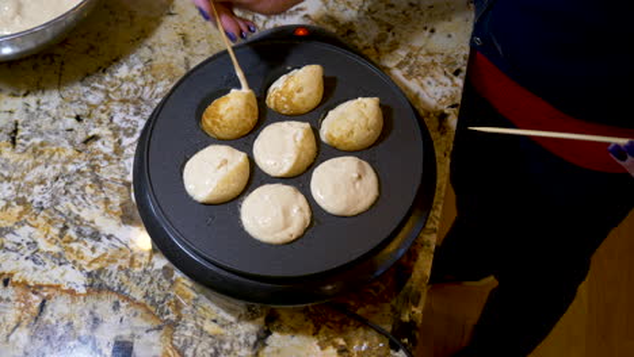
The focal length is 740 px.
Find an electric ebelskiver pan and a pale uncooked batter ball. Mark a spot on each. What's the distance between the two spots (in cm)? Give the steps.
Electric ebelskiver pan: at (327, 234), depth ≈ 60.9 cm
Pale uncooked batter ball: at (275, 214), depth ≈ 60.4 cm
Gap in the image plane ≈ 4.6 cm
Depth gap = 60.9 - 60.4 = 0.5 cm
Total distance = √(gap in the image plane² + depth gap²) = √(4.6² + 0.5²) = 4.6 cm
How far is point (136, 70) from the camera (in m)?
0.77
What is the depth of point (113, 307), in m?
0.64
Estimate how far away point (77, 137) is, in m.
0.73
